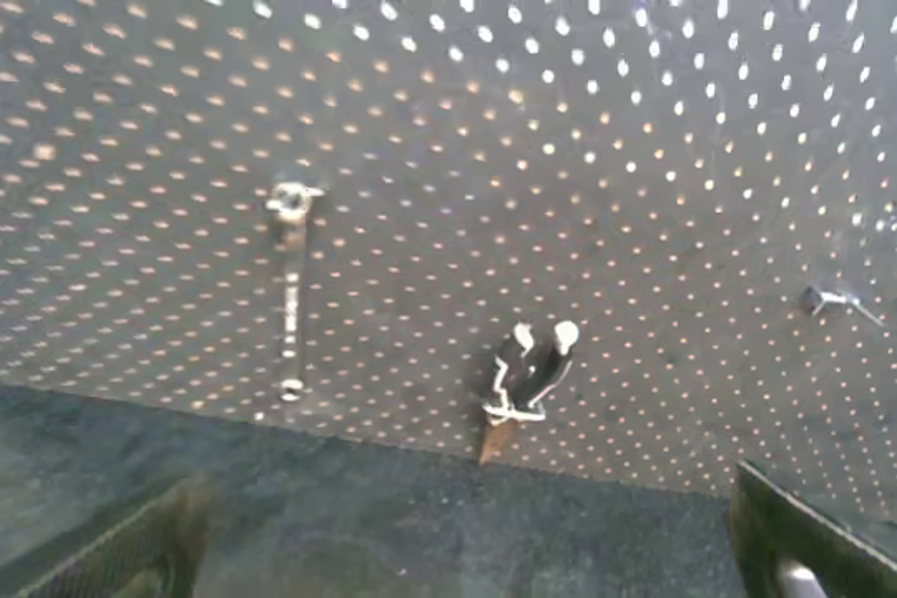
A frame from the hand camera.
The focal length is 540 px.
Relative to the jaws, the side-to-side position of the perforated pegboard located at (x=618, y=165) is 81 mm right.
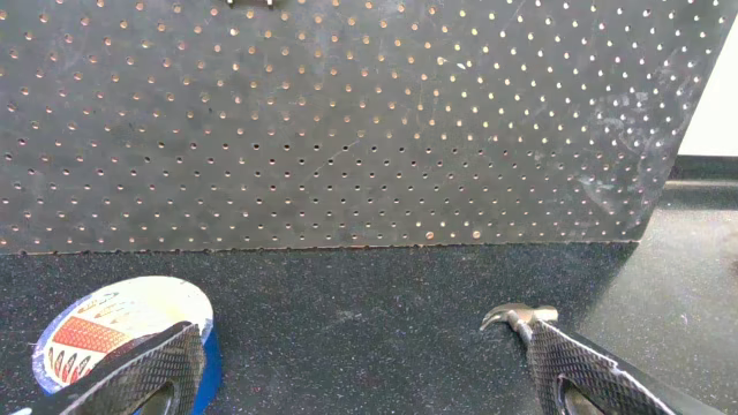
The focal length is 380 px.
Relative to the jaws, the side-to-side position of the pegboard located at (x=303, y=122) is 58 mm left.
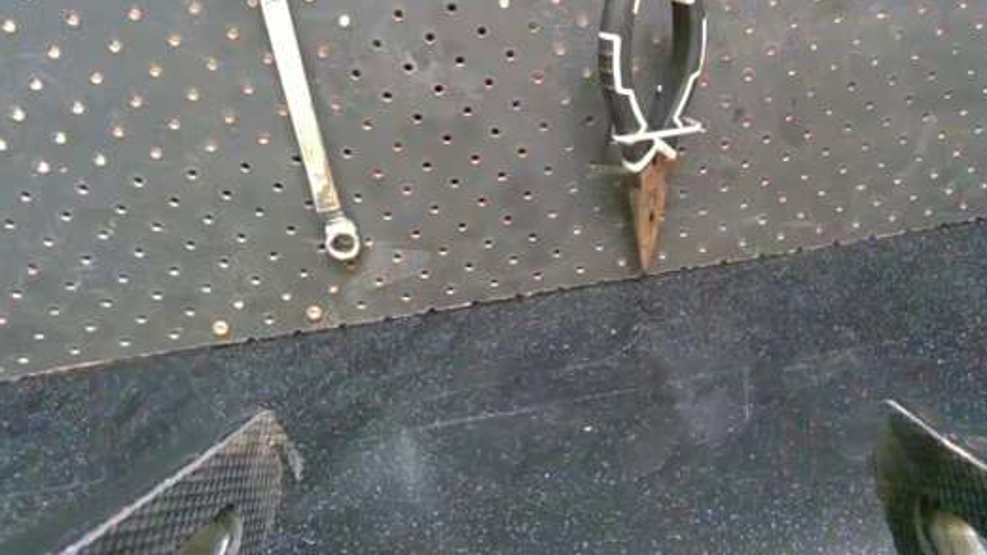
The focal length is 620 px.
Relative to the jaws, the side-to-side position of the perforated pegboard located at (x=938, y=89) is 205 mm right.
